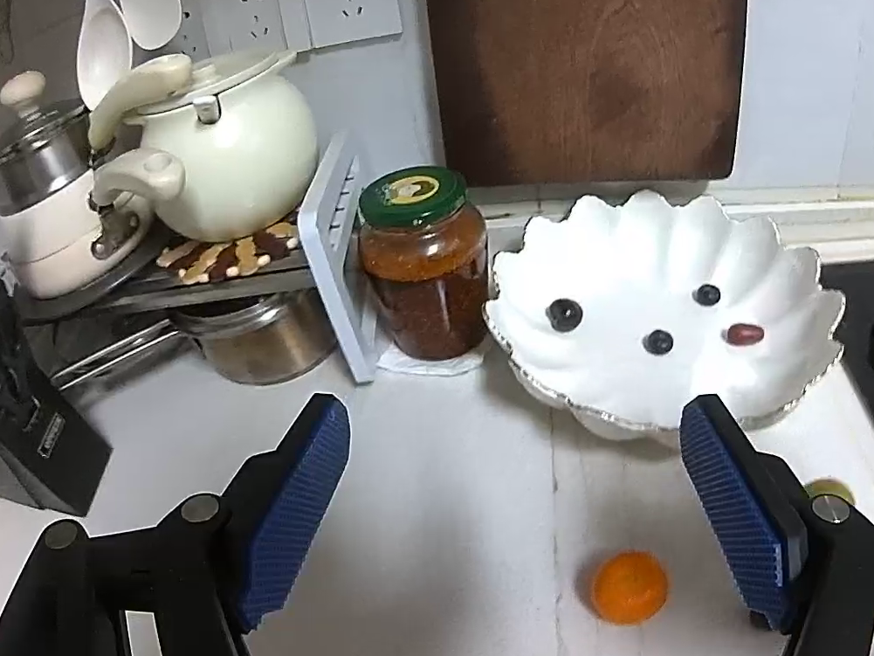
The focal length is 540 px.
### In standard image pixel coordinates, would the check x(the dark cherry at pixel <566, 314>) > x(the jar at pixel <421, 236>) pass?
Yes

### If the column index for the dark cherry at pixel <566, 314> were accidentally copied from the jar, would it be too small or too large, with columns numbered left to right?
Too small

